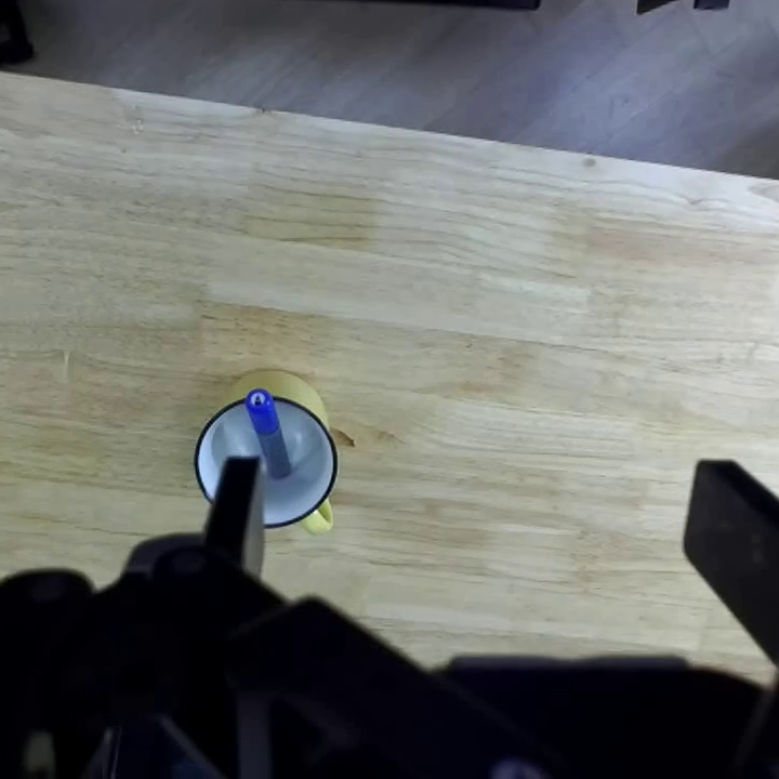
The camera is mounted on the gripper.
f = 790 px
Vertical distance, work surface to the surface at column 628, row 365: 0.0 inches.
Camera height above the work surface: 22.7 inches.
